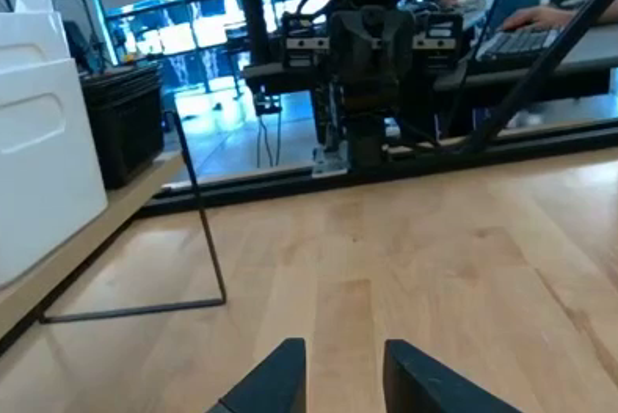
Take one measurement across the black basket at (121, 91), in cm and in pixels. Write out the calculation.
Physical size ≈ 6.4 cm
Edges: (119, 71), (139, 168)
Size in pixels = sqrt((139 - 119)^2 + (168 - 71)^2) = 99 px
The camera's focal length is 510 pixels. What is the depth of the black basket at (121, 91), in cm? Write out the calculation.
Distance from the camera = focal length * physical size / size in pixels = 510 * 6.4 / 99 = 33.0 cm
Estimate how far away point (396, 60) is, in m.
0.504
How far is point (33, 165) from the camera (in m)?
0.235
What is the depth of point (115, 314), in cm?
50.7
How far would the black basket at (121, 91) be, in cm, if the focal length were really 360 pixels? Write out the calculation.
Distance from the camera = focal length * physical size / size in pixels = 360 * 6.4 / 99 = 23.3 cm
